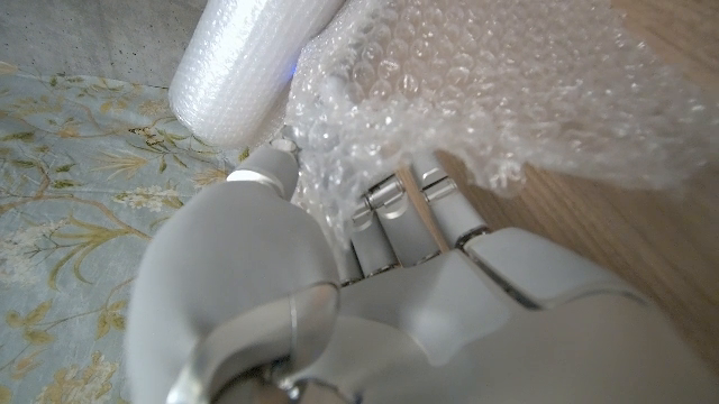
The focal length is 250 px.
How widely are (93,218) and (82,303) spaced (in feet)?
0.531

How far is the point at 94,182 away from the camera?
1.659 feet

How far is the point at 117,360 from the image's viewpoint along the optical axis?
34.3 cm

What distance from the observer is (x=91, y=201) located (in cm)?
47.6

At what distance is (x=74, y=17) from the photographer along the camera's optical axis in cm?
70.7

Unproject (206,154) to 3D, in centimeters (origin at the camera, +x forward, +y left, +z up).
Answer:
(68.1, 40.3, 13.6)

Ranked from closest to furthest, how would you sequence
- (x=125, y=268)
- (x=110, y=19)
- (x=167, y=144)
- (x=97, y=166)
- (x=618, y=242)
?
(x=618, y=242), (x=125, y=268), (x=97, y=166), (x=167, y=144), (x=110, y=19)

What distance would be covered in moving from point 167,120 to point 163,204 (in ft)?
1.057

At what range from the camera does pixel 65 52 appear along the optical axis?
72.4 centimetres

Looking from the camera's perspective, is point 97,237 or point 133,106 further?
point 133,106

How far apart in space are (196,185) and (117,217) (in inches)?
6.18

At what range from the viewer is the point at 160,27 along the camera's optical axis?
2.553ft

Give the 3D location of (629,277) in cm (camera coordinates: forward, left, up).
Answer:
(12.6, -13.9, -3.2)

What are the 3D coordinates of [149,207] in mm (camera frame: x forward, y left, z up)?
(515, 420, 3)

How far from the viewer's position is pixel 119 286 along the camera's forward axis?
39.9 centimetres

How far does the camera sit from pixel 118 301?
0.385 meters

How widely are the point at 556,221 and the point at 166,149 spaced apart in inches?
31.11

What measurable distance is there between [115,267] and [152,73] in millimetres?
688

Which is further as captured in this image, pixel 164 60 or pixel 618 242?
pixel 164 60

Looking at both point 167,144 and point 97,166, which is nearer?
point 97,166

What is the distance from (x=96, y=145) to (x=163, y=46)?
1.348 feet

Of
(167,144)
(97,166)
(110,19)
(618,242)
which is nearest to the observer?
(618,242)

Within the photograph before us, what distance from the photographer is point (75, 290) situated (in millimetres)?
373
